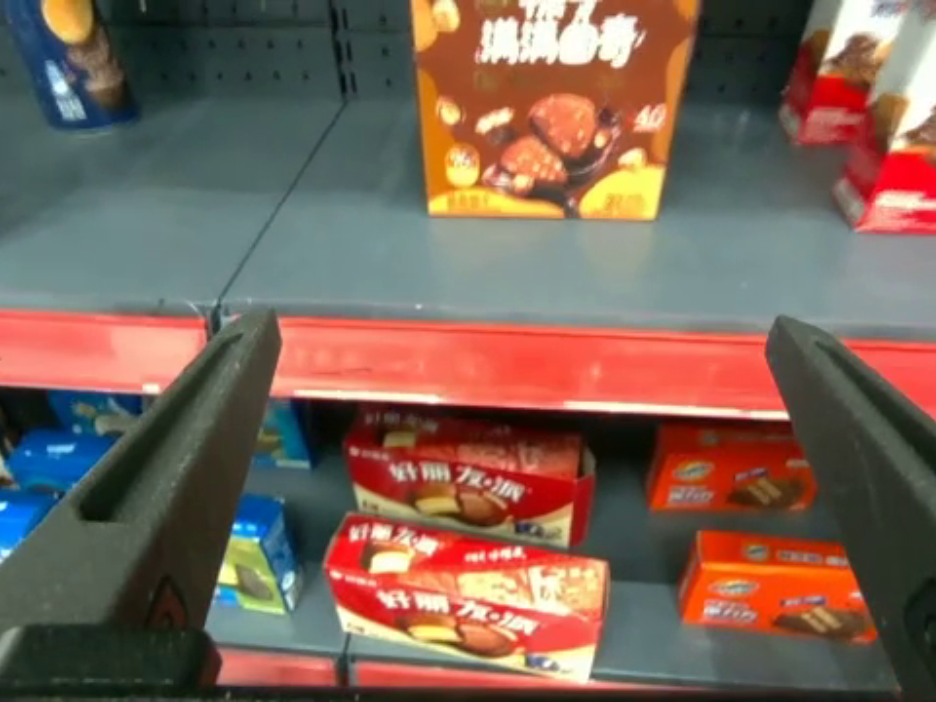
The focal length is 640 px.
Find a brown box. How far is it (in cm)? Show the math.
Position in the image: (548, 75)
Edges: (420, 110), (677, 110)
Apparent size = 677 - 420 = 257 px
Physical size ~ 13.7 cm
Depth = focal length * physical size / apparent size = 640 * 13.7 / 257 = 34.1 cm
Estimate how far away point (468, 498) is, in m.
0.676
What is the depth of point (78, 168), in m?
0.449
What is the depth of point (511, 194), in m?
0.375
